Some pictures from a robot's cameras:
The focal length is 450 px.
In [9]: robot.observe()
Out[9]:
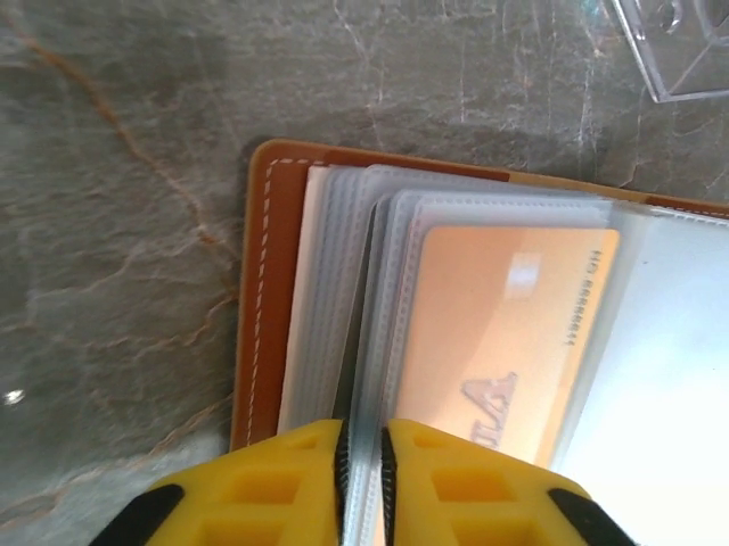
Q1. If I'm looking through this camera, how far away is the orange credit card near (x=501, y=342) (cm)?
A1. 9.7

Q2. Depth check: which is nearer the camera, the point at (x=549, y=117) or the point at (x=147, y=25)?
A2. point at (x=147, y=25)

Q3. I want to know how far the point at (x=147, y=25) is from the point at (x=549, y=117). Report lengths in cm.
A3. 8.7

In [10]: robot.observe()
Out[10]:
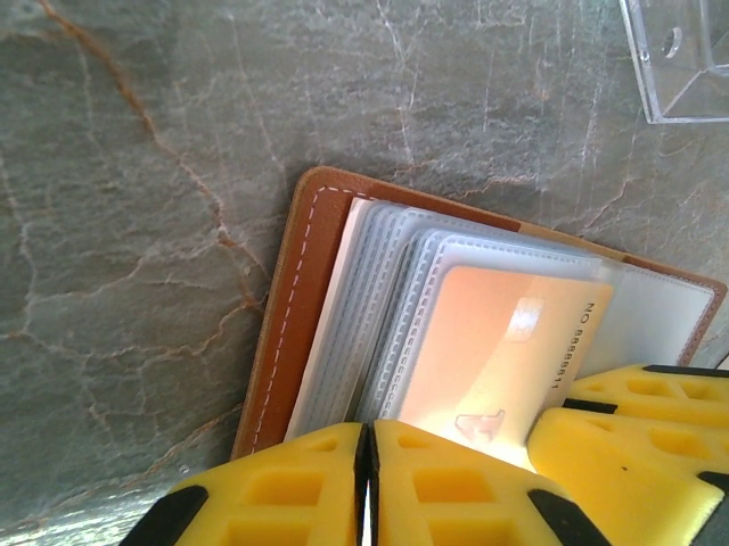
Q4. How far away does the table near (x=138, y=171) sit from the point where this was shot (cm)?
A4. 6.5

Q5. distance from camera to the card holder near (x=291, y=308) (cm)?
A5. 8.0

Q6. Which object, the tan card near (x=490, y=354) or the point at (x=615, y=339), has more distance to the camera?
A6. point at (x=615, y=339)

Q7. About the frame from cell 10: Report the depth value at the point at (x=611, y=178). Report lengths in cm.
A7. 12.6

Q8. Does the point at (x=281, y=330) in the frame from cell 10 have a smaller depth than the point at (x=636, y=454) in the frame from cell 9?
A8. yes

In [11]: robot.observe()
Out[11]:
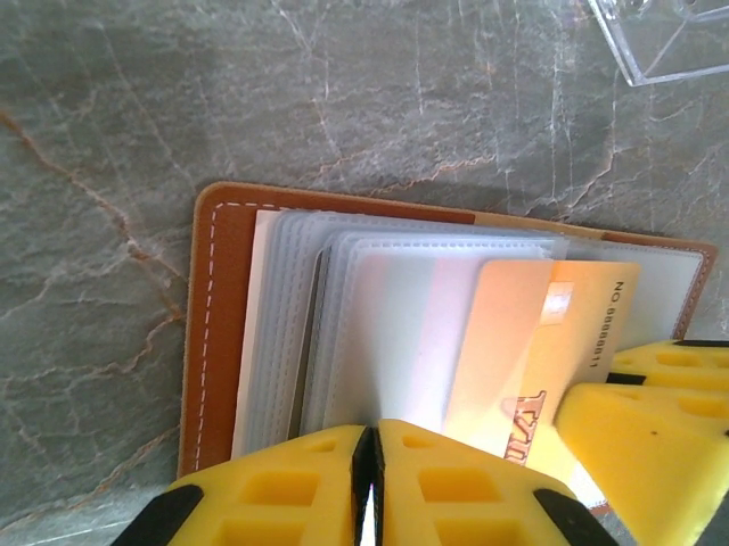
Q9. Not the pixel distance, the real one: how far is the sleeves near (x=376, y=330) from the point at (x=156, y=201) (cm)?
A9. 4.3

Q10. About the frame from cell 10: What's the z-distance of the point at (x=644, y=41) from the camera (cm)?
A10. 11.0

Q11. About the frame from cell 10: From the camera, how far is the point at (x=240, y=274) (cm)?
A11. 7.9

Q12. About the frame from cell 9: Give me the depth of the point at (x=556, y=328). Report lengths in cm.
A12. 10.3

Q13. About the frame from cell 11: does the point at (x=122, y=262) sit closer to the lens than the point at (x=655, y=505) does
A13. yes

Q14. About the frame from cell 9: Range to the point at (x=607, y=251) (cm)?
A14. 10.2

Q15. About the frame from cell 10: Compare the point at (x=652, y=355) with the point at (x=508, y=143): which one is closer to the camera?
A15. point at (x=508, y=143)

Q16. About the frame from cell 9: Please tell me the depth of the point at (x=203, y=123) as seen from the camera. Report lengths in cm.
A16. 7.5

